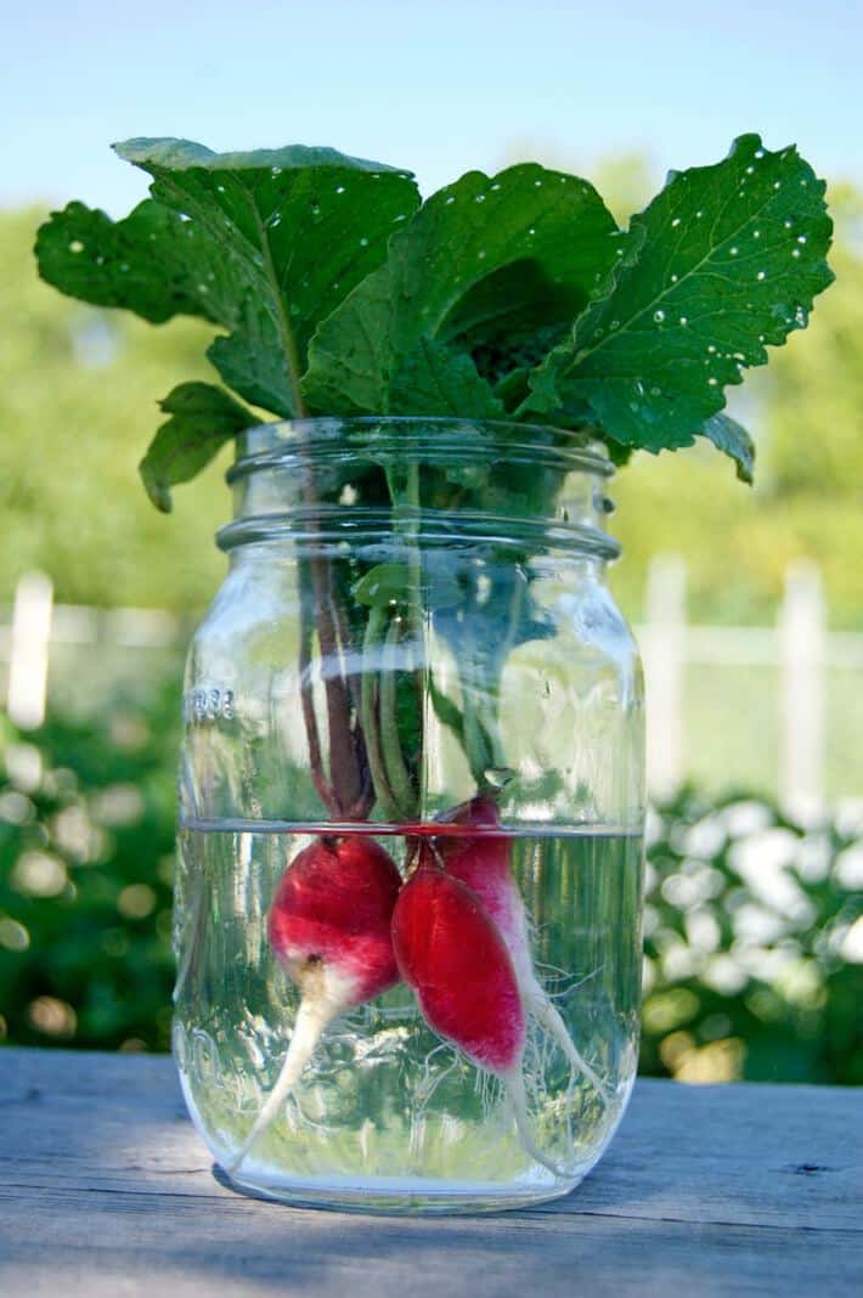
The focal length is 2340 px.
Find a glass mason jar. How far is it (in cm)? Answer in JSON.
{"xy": [415, 820], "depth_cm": 48.8}
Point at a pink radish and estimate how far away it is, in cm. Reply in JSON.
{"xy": [330, 947], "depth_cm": 48.6}
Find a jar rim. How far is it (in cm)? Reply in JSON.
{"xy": [417, 442], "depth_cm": 49.8}
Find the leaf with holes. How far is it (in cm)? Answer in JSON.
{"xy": [697, 299], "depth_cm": 50.9}
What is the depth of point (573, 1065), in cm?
50.2
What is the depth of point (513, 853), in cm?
49.5
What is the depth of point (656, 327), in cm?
51.0
